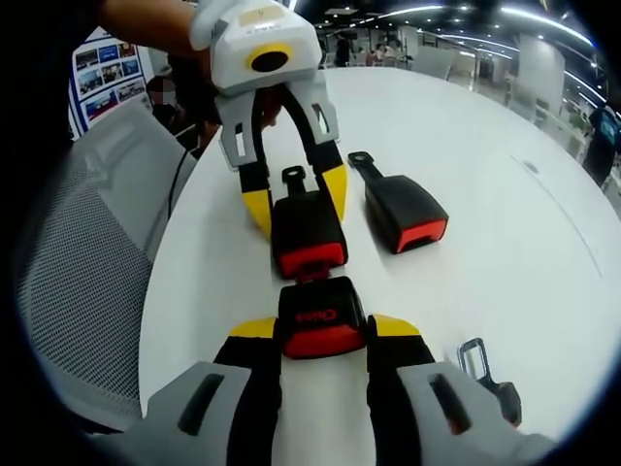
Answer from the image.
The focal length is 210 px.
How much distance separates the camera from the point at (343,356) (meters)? 0.109 m
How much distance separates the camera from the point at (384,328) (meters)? 0.086 m
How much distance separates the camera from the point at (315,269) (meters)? 0.137 m
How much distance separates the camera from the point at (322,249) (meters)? 0.133 m
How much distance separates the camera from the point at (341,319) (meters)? 0.102 m
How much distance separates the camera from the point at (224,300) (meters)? 0.145 m
